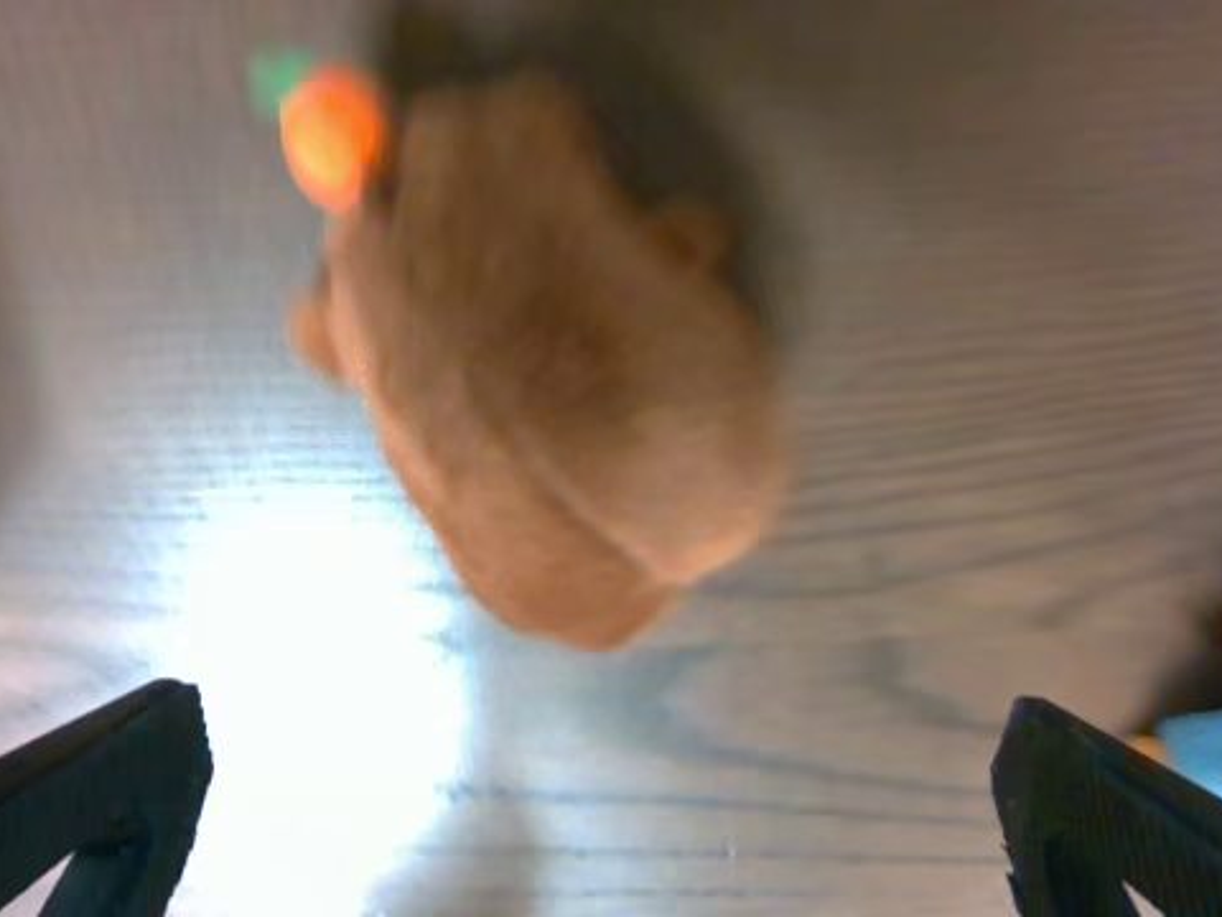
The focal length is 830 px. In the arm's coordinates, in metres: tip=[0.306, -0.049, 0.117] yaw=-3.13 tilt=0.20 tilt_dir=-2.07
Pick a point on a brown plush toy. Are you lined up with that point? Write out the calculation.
Brown plush toy: at (535, 329)
Spot straight below the gripper: (559, 575)
Gap right in the image ≈ -0.005 m
Gap up in the image ≈ 0.042 m
Image right, in the arm's axes = (cos(yaw), sin(yaw)) = (cos(-3.13), sin(-3.13)) = (-1.000, -0.012)
Image up, in the arm's axes = (-sin(yaw), cos(yaw)) = (0.012, -1.000)
Move = gap right × image right + gap up × image up = -0.005 × (-1.000, -0.012) + 0.042 × (0.012, -1.000) = (0.006, -0.042) m
Target = tip + move = (0.306, -0.049) + (0.006, -0.042) = (0.312, -0.091) m
Length of the move = √(0.006² + (-0.042)²) = 0.042 m
Lined up (within 0.02 m)? 0.042 ≥ 0.02, so no
